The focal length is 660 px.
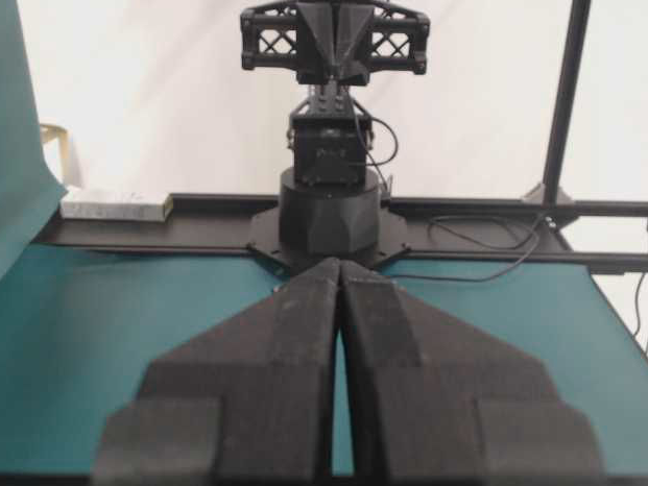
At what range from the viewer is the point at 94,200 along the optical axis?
0.806 metres

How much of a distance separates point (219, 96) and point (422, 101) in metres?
0.337

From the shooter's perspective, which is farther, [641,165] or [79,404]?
[641,165]

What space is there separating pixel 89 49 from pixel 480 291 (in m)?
0.764

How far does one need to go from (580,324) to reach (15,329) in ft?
1.745

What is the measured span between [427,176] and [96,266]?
63.8 cm

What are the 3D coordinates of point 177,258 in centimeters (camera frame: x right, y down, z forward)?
(-16.1, 1.7, 73.2)

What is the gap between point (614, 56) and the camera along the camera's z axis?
103.3cm

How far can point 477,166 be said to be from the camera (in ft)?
3.790

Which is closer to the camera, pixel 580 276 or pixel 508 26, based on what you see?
pixel 580 276

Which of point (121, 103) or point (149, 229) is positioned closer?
point (149, 229)

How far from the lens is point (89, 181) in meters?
1.199

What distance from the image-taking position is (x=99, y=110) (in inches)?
44.50

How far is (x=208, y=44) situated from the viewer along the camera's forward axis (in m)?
1.066

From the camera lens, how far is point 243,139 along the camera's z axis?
3.769 ft

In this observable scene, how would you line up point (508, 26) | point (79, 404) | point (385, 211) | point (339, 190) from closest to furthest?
point (79, 404)
point (339, 190)
point (385, 211)
point (508, 26)

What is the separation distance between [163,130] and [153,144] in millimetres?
33

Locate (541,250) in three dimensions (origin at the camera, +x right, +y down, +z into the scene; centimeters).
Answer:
(24.7, 0.9, 76.0)

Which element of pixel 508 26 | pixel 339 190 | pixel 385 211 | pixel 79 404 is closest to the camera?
pixel 79 404

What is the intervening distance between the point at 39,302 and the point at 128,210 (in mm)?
190

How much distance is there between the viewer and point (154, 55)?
107.7 centimetres

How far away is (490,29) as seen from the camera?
103.6 centimetres

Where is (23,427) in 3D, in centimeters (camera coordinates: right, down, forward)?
(-23.1, 14.2, 50.6)
